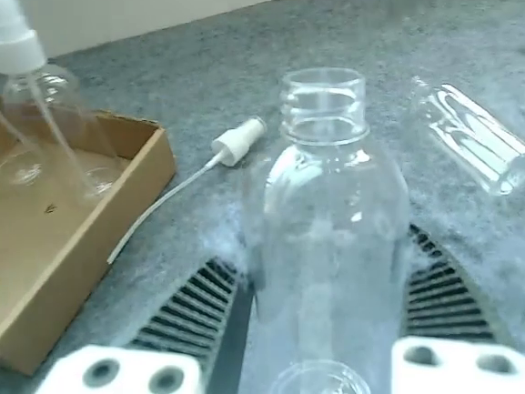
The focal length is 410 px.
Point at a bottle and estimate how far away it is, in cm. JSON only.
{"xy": [42, 100], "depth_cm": 22.8}
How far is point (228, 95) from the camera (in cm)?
35.9
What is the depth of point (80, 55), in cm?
41.7
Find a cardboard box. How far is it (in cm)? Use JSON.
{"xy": [55, 239], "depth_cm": 26.6}
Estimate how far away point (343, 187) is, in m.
0.106
